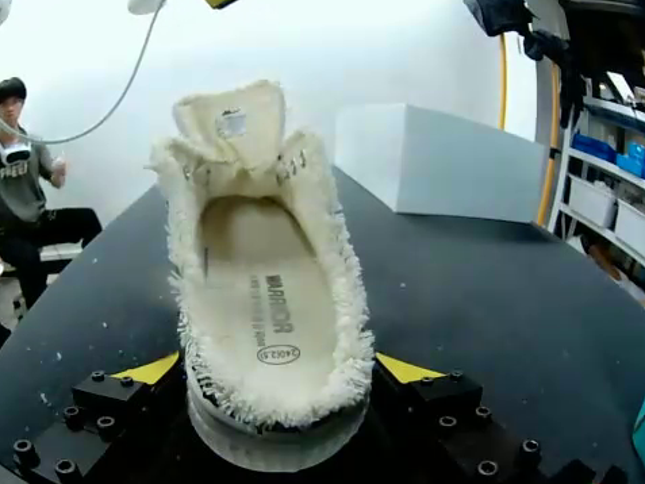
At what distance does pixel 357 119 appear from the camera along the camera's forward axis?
0.494 metres

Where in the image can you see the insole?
[272, 296]

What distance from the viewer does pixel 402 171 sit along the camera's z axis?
34.8 centimetres

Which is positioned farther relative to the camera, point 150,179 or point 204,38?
point 150,179

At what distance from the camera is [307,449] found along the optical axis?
0.250 ft

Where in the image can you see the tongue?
[231, 122]

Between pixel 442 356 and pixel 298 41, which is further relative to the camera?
pixel 298 41

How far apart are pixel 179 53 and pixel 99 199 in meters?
0.955

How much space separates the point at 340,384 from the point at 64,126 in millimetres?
1887

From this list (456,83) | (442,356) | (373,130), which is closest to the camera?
(442,356)

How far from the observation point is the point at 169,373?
3.29 inches

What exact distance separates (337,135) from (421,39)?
1.323 meters

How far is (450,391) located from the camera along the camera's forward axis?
0.232ft

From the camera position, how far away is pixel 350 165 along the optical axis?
1.827 ft

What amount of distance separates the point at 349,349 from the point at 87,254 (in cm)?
26.4

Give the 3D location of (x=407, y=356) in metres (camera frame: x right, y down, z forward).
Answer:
(0.048, 0.060, 0.141)

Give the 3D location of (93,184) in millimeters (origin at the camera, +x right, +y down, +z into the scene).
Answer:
(-1296, -364, 1242)

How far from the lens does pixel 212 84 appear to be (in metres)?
1.248

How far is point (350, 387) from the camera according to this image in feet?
0.265
